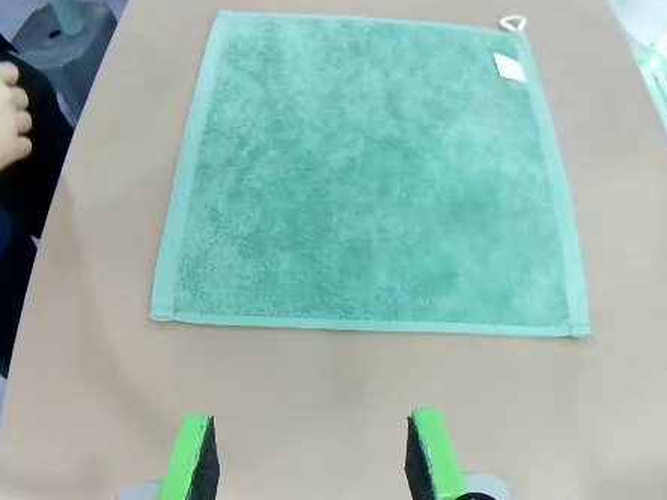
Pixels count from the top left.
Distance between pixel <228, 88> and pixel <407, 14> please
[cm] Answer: about 21.9 cm
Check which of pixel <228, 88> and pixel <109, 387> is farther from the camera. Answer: pixel <228, 88>
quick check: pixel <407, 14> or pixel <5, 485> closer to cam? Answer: pixel <5, 485>
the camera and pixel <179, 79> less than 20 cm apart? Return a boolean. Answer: false
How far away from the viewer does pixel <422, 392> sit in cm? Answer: about 37.1 cm
